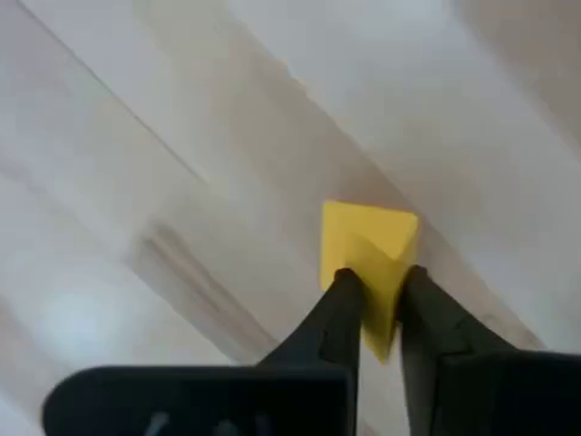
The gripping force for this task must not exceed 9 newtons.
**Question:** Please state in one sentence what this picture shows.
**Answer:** The picture shows a close view from above of dark gripper fingers around a small yellow object, over a pale wood-like surface.

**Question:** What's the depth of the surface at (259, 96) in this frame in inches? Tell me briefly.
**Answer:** Roughly 4.7 inches.

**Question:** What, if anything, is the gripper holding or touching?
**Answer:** A small yellow block-like object

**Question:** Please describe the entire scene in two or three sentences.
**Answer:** A black gripper reaches in from the bottom of the view, with its two fingers on either side of a yellow block-like object. Beneath it is a light surface with a wood-like grain and diagonal lines resembling plank seams. The image is somewhat blurred, and no other distinct objects are apparent.

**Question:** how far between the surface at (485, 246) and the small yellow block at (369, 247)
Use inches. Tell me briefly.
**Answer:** About 1.6 inches apart.

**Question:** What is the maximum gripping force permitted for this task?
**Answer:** 9 newtons

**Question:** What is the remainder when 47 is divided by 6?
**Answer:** 5

